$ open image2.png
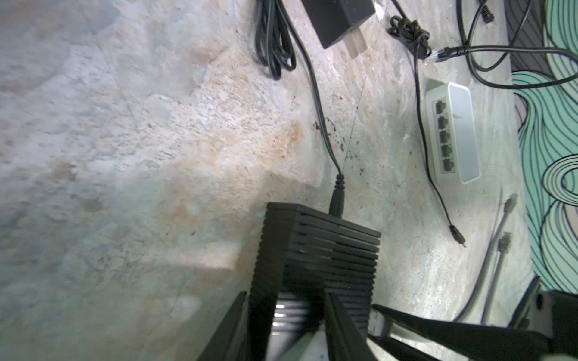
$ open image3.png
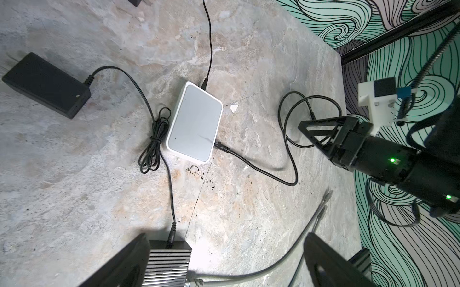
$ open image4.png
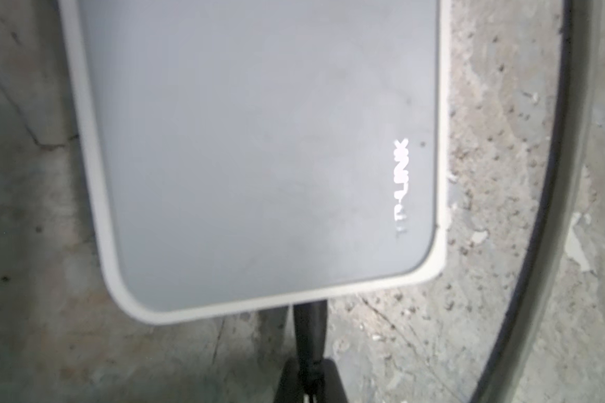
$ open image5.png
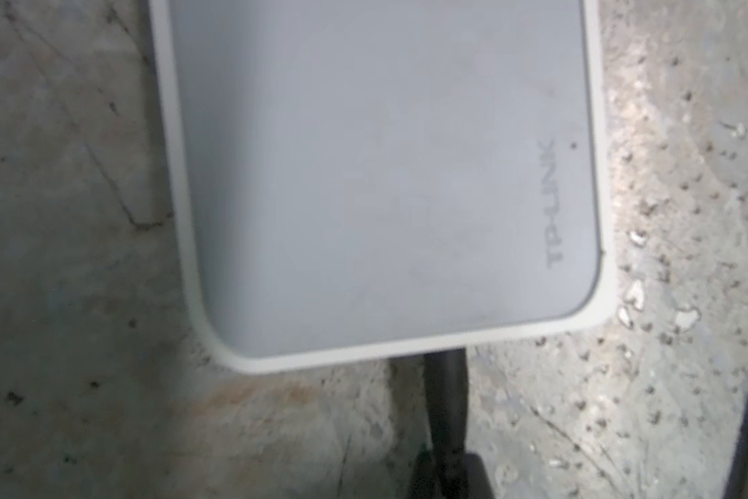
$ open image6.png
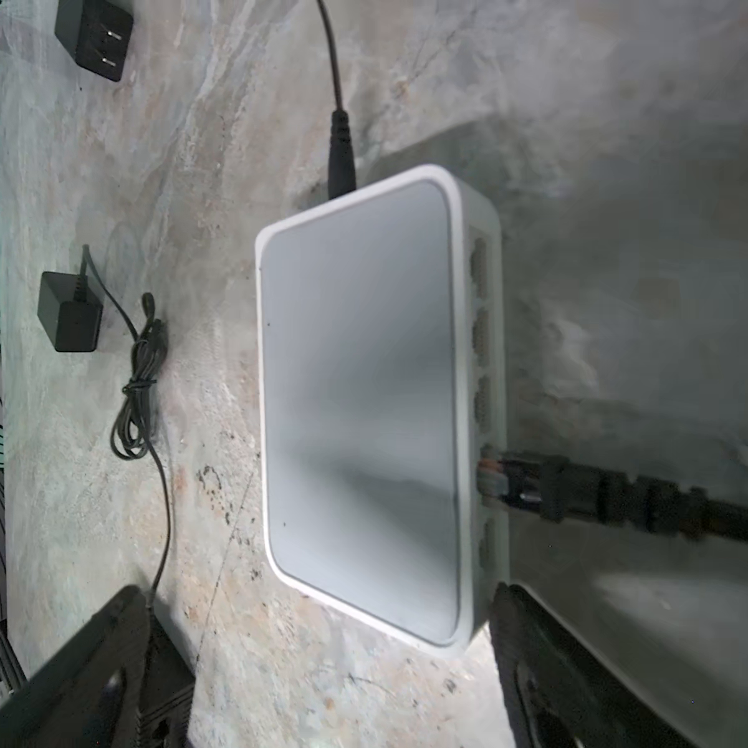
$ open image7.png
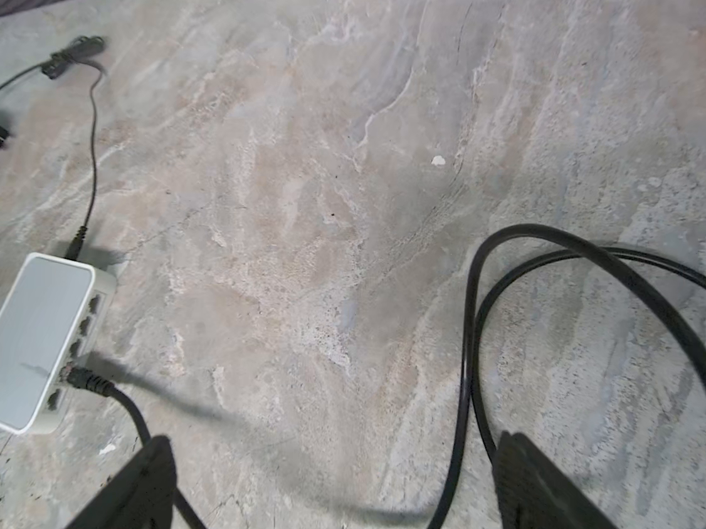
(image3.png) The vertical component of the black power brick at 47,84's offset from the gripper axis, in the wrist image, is 6.9 centimeters up.
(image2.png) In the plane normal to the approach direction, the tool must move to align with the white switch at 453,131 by 18.0 centimeters to the right and 4.0 centimeters up.
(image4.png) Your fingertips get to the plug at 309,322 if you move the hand 0.2 centimeters to the right, 1.6 centimeters up and 0.2 centimeters forward.
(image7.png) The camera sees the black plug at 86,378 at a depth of 27.4 centimeters.
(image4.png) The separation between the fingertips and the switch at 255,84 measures 7.2 centimeters.
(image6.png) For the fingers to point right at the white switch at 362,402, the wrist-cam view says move up.
